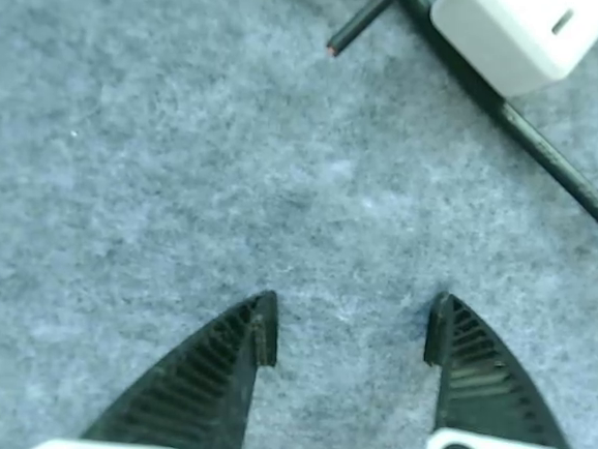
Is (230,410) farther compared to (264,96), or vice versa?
(264,96)

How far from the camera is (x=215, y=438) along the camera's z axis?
83mm

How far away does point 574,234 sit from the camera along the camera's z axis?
5.36 inches

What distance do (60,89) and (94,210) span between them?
31mm

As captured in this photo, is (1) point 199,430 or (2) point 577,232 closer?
(1) point 199,430

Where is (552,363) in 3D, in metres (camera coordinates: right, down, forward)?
(0.078, 0.043, 0.142)

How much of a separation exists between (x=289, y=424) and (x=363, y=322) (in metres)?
0.040

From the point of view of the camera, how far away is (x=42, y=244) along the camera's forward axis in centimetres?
12.3

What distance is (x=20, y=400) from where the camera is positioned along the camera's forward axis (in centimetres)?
13.3

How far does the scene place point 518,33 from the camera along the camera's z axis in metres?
0.103

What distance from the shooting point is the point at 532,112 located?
0.431 feet

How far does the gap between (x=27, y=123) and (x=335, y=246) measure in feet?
0.282

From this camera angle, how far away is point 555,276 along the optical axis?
0.137 metres

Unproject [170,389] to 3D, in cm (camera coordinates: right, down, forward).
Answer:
(-2.5, 3.2, 9.1)

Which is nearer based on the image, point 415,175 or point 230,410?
point 230,410

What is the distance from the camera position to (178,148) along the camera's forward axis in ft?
0.413

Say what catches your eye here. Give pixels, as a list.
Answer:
- thin black cable (560, 168)
